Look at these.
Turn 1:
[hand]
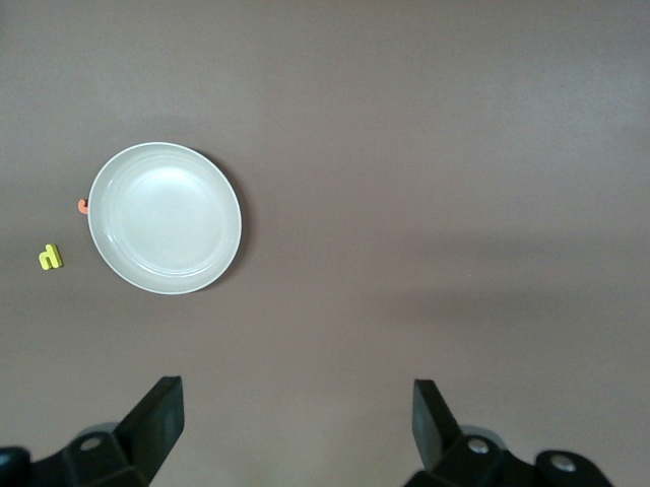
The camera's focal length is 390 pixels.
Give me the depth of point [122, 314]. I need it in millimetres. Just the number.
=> 558
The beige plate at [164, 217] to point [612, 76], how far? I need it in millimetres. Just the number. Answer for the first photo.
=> 598
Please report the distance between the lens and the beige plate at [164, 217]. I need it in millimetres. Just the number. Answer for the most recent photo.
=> 524
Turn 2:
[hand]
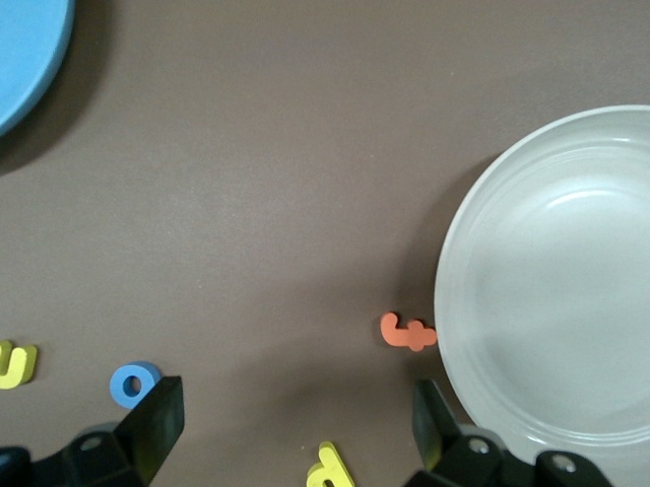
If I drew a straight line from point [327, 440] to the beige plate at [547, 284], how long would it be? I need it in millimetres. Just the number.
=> 152
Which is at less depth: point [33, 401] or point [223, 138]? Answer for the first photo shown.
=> point [223, 138]
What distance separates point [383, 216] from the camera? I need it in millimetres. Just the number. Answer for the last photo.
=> 222
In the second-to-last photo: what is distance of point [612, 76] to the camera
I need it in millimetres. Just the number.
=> 481
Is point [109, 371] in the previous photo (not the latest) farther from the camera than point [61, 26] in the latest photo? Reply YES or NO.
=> YES.
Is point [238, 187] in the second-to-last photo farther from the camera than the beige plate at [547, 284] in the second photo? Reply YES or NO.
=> YES.
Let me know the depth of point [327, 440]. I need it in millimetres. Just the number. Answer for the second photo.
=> 222
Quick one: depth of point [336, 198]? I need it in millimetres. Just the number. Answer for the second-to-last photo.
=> 518
